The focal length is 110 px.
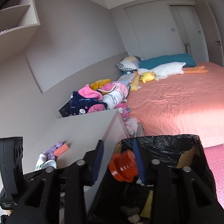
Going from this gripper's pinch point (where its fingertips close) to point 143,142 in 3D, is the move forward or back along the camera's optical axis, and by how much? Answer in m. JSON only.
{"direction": "forward", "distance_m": 0.256}

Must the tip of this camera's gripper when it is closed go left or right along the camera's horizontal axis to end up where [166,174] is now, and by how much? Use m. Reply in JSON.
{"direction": "right", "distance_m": 0.029}

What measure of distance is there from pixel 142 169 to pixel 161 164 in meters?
0.01

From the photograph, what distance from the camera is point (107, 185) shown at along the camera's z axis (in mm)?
299

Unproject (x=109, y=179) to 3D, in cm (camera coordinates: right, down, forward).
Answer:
(-1.4, 23.4, 31.8)

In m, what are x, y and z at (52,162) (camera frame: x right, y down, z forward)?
(-0.202, 0.166, 0.280)

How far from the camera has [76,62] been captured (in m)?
0.92

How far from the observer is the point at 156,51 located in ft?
7.33

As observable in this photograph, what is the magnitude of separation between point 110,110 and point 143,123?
1.389 feet

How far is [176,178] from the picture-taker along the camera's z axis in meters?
0.06

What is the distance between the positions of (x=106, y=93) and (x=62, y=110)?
391 millimetres

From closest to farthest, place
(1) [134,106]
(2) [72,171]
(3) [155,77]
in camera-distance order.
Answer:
1. (2) [72,171]
2. (1) [134,106]
3. (3) [155,77]

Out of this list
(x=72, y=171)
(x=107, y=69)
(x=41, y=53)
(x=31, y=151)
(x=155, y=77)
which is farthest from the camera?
(x=107, y=69)

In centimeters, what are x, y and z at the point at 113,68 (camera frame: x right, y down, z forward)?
(2.2, -71.4, 163.6)

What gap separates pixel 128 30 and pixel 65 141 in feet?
9.43

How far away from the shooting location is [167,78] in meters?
1.22

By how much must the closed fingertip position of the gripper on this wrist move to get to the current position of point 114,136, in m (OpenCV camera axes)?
(-0.001, 0.054, 0.278)

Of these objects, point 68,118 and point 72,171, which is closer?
point 72,171

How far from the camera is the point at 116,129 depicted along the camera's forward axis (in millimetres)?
425

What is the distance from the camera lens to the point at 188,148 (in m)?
0.30

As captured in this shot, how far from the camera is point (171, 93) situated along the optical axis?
2.986 feet

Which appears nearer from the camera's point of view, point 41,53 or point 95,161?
point 95,161

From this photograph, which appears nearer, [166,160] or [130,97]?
[166,160]

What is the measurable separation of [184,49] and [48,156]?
126.49 inches

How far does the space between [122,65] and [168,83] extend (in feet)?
3.06

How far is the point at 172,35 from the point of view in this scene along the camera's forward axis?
1823mm

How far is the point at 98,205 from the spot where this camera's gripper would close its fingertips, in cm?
27.1
